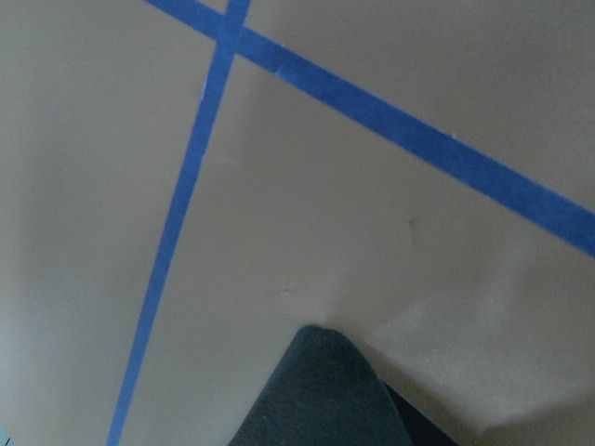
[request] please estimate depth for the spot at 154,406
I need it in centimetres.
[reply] about 26.0 centimetres
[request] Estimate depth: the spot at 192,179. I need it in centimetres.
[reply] about 19.6 centimetres
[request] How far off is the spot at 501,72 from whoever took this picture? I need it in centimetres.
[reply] about 12.4 centimetres
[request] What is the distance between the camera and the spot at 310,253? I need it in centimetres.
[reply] about 17.3 centimetres
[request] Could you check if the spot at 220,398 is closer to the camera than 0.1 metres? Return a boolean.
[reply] false
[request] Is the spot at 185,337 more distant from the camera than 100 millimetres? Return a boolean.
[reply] true
